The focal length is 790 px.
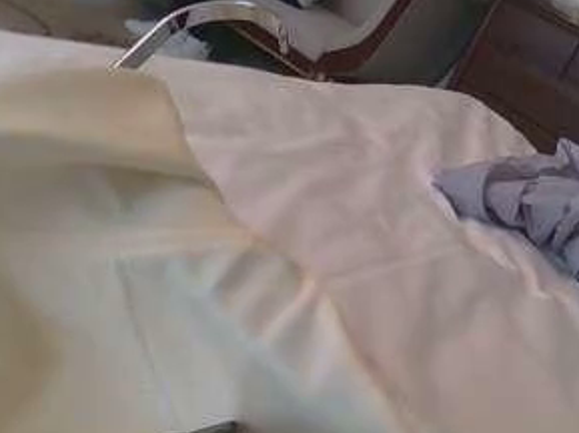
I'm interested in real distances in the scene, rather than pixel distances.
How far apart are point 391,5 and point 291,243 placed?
2.463 metres

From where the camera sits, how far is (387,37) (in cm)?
297.1

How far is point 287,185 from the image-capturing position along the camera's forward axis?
712 millimetres

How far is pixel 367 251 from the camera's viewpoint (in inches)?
25.95

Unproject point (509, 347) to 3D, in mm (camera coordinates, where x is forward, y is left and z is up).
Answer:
(624, -181, -108)

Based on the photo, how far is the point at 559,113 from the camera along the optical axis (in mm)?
2848

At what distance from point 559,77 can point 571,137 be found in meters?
0.230

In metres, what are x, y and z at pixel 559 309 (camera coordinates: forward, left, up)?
(0.761, -0.272, -0.093)

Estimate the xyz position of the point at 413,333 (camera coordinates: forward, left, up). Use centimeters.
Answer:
(57.8, -9.3, -8.8)

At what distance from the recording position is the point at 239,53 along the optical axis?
3586 mm

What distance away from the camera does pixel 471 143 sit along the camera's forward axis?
4.259ft

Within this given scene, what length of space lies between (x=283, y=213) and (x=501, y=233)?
36.6 centimetres

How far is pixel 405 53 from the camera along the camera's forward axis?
3135mm

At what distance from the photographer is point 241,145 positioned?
2.483ft

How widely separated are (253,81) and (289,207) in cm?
37.4

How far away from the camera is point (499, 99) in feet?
9.757

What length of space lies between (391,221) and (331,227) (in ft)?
0.388
